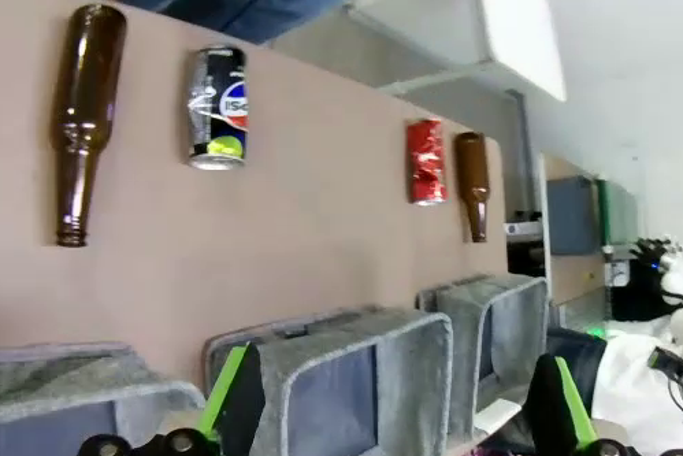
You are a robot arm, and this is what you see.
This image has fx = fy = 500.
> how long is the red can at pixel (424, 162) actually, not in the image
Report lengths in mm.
~125 millimeters
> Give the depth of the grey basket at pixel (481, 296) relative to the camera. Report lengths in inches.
~28.1 inches
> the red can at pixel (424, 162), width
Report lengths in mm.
~55 millimeters
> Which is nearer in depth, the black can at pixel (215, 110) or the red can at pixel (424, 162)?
The black can
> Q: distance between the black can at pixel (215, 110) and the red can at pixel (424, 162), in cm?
~36.4 centimeters
